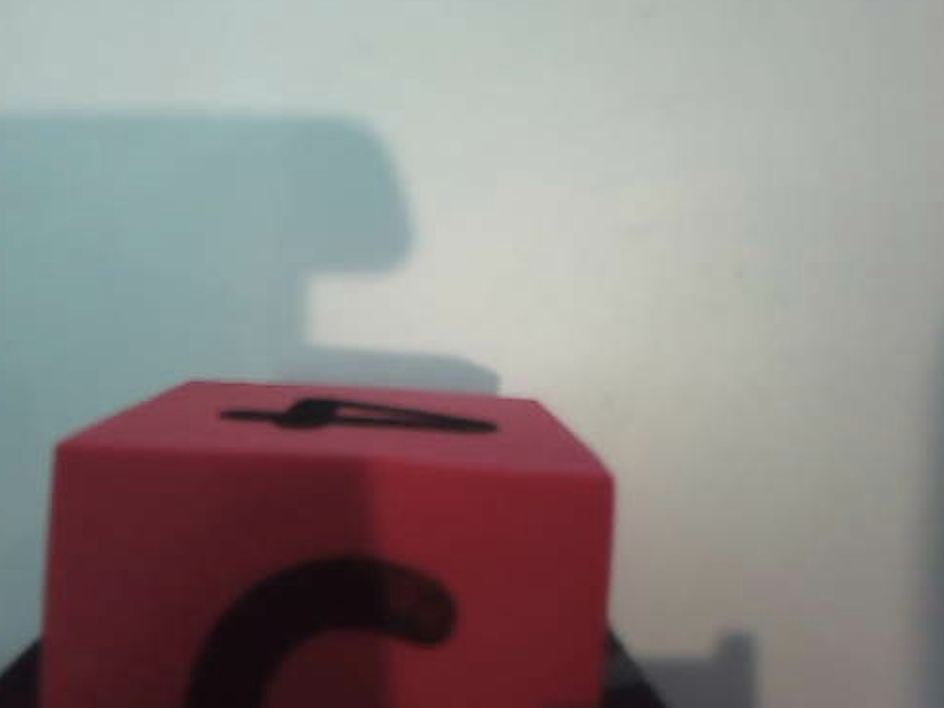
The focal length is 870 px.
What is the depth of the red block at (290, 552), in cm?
7.9
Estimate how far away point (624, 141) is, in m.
0.143
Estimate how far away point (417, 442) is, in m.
0.091
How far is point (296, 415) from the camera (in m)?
0.105
